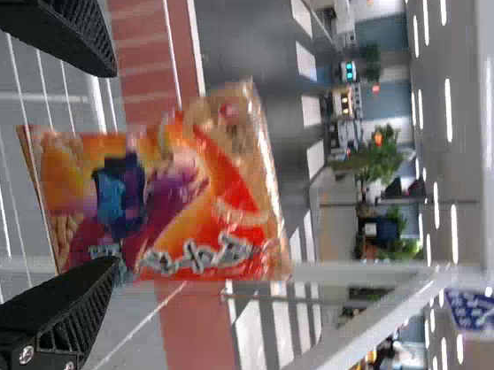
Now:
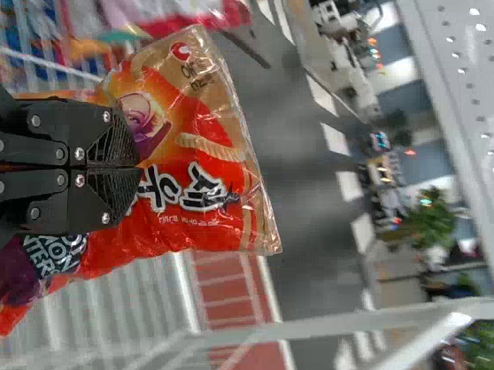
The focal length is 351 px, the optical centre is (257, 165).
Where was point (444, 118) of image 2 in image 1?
[486, 46]
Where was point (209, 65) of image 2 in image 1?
moved
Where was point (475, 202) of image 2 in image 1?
[493, 159]
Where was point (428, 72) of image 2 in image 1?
out of view
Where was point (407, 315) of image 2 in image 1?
[378, 273]
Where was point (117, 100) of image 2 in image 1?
moved
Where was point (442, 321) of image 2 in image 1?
[421, 289]
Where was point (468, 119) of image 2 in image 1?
out of view
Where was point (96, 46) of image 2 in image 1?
out of view
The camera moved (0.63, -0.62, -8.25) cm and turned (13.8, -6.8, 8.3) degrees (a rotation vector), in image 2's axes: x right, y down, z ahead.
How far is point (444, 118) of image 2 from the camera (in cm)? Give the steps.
Match in image 1: (486, 46)
Lens distortion: small
With the camera's turn undone = (486, 46) rotated by (-13.8, 6.8, -8.3) degrees = (518, 94)
Parallax in x = 518 - 444 = 74 px
Pixels from centre = 518 - 257 = 261 px
Depth = (focal length · move right - pixels from centre · move ahead) / parallax = (351 · 0.63 - 261 · (-8.25)) / 74 = (221.13 - (-2153.25)) / 74 = 2374.38 / 74 = 32.1 cm
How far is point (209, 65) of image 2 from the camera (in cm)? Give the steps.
Match in image 1: it moved, so can't triangulate
Depth ≈ 16.4 cm
